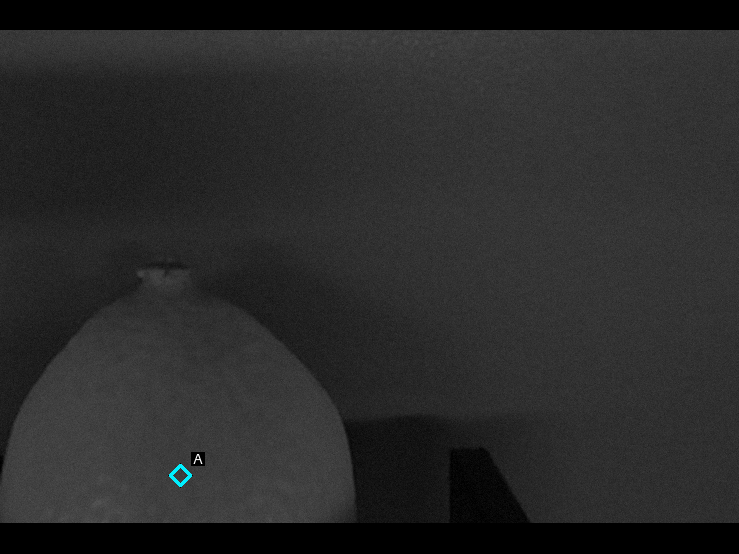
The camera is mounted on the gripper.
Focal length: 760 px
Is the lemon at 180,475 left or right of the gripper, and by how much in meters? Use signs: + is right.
-0.003
